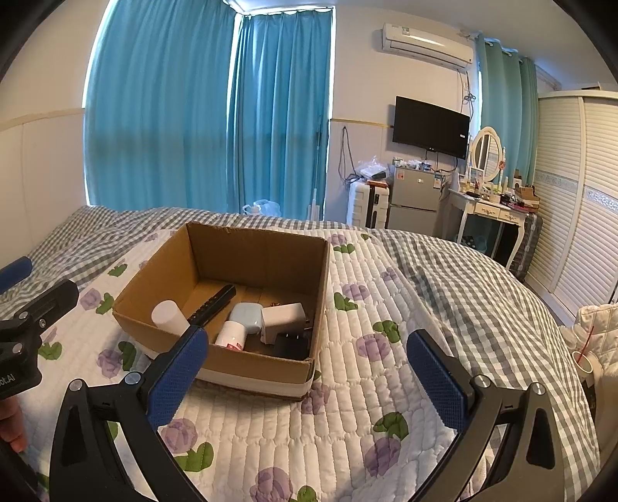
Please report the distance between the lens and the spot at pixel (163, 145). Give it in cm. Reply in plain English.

The spot at pixel (163, 145) sits 115.6 cm from the camera.

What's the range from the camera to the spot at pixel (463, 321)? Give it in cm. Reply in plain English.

From where the picture was taken, the spot at pixel (463, 321) is about 25.1 cm away.

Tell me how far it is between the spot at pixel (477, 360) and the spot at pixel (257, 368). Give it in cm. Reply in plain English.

From the spot at pixel (477, 360) to the spot at pixel (257, 368) it is 21.8 cm.

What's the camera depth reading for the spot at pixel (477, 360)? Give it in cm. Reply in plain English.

From where the picture was taken, the spot at pixel (477, 360) is about 18.2 cm away.

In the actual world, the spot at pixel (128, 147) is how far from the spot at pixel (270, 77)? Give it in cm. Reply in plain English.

The actual distance between the spot at pixel (128, 147) and the spot at pixel (270, 77) is close to 156.7 cm.

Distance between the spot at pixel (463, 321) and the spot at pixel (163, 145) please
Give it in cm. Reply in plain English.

The actual distance between the spot at pixel (463, 321) and the spot at pixel (163, 145) is close to 162.7 cm.

